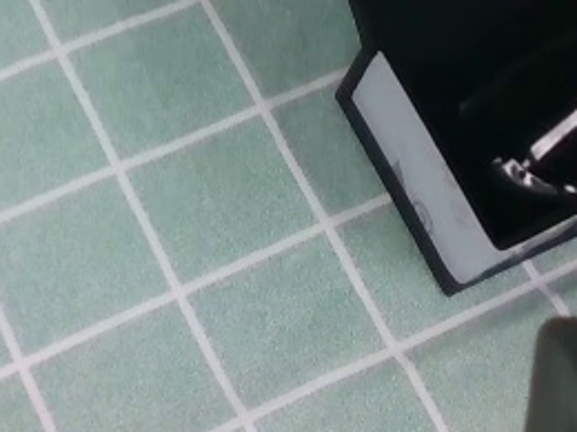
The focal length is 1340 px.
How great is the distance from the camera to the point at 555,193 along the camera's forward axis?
1.103 feet

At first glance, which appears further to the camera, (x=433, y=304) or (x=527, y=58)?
(x=433, y=304)

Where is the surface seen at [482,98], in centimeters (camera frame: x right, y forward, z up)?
(4.8, 34.0, 2.9)

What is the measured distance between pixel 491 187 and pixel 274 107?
8.1cm

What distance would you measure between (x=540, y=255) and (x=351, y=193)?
56mm

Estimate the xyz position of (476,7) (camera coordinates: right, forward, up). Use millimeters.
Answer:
(46, 337, 52)

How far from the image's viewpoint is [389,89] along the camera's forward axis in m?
0.343

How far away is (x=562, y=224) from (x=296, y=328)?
3.00 inches

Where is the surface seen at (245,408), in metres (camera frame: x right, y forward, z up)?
(-0.012, 0.362, -0.051)

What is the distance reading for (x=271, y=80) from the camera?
39.4 cm

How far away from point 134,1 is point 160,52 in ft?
0.060

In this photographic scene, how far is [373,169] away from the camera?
391 mm

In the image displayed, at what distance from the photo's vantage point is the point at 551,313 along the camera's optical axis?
0.387m

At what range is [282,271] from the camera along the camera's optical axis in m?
0.377

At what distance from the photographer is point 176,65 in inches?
15.34

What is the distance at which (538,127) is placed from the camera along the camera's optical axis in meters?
0.342

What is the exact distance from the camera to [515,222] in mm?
332

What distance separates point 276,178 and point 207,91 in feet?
0.107

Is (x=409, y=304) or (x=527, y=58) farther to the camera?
(x=409, y=304)

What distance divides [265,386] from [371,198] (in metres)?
0.064

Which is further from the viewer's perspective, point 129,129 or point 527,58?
point 129,129
